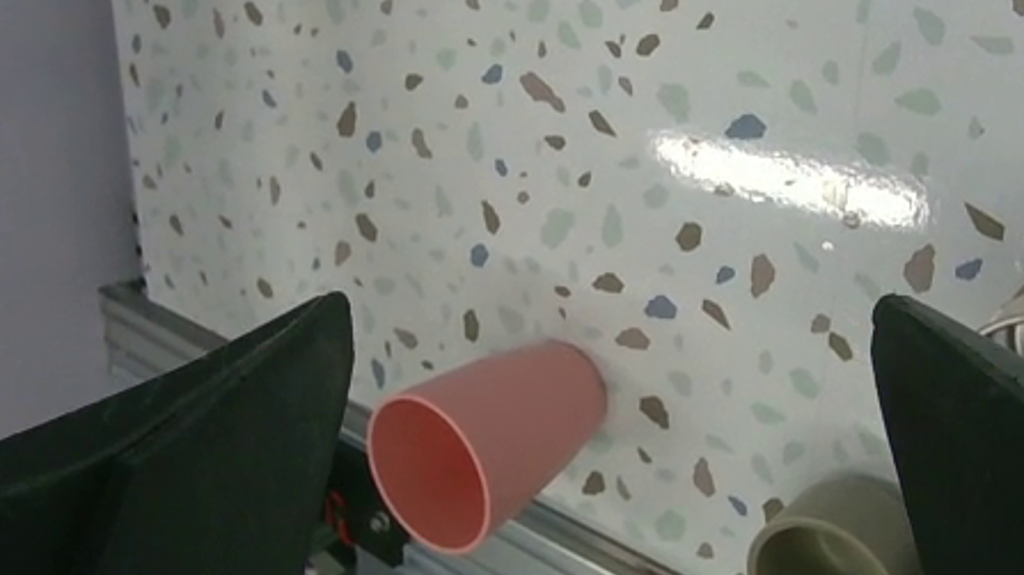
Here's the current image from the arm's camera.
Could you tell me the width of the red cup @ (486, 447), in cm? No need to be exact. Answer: Edge to edge, the red cup @ (486, 447) spans 7 cm.
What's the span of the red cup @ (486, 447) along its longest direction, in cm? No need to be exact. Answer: The longest measurement of the red cup @ (486, 447) is around 12 cm.
